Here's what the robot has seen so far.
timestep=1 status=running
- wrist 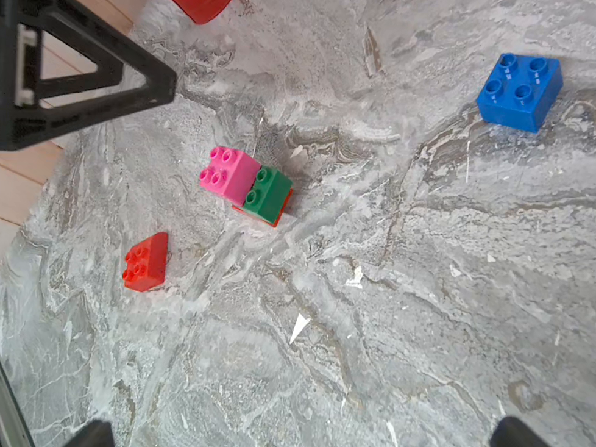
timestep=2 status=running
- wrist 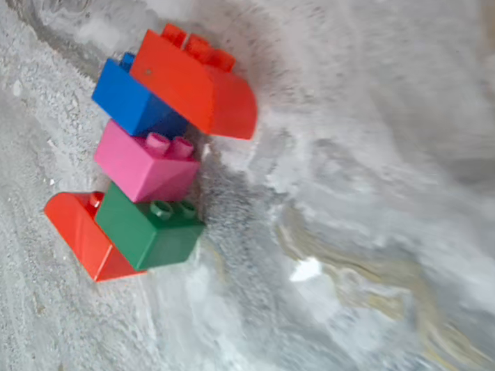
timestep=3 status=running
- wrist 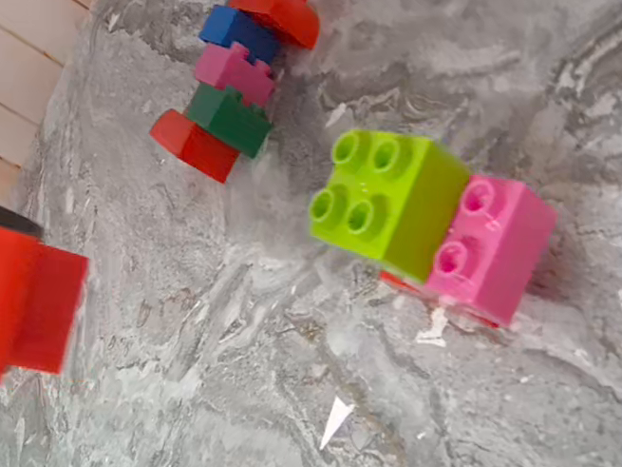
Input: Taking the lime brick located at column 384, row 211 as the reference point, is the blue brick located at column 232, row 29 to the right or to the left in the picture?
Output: Left.
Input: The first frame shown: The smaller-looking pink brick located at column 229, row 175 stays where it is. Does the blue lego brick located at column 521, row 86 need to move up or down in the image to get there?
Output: Down.
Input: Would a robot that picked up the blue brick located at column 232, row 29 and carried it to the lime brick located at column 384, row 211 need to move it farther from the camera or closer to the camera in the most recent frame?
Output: Closer.
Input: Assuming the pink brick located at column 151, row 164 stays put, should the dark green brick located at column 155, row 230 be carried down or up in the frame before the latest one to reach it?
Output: Up.
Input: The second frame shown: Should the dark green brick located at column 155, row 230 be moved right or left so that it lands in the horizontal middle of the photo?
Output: Right.
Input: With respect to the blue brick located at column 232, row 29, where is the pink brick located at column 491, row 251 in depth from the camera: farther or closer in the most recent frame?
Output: Closer.
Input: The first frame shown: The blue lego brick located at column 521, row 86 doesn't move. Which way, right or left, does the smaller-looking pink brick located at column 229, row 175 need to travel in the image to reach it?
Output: Right.
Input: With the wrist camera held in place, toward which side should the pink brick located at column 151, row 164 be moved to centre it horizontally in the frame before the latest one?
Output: Right.
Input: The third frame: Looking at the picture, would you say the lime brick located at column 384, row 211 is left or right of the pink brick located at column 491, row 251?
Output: Left.
